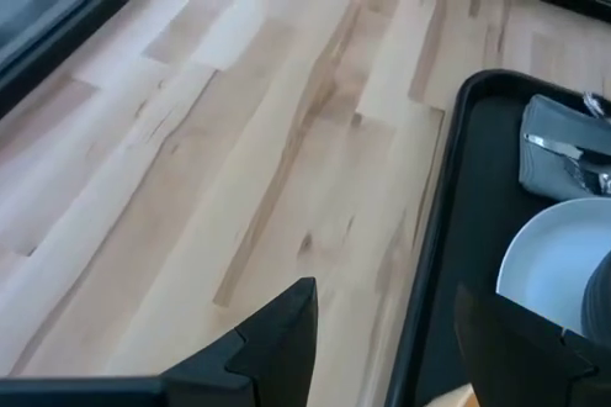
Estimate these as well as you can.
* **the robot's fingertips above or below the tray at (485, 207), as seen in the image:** Below.
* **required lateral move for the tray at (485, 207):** Right.
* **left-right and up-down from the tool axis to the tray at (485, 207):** Right 112 millimeters and down 53 millimeters.
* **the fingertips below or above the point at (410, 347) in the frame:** Above.
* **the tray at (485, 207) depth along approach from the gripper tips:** 252 millimeters.
